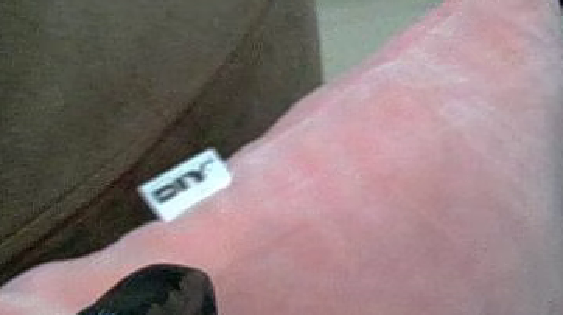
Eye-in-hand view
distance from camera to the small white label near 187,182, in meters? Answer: 0.229 meters
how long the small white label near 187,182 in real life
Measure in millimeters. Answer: 32 millimeters
